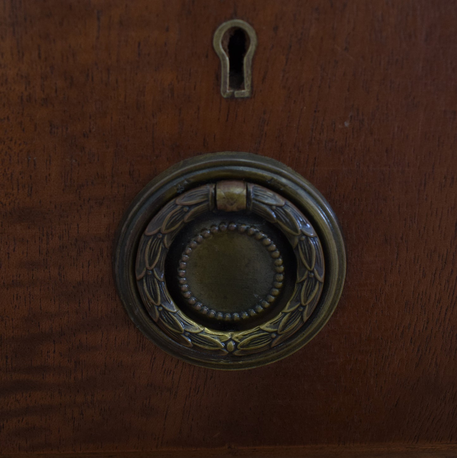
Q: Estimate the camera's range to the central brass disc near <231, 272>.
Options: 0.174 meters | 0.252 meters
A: 0.174 meters
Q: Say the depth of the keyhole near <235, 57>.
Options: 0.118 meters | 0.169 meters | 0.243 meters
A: 0.169 meters
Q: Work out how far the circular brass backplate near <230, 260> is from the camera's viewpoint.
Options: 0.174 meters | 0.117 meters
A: 0.174 meters
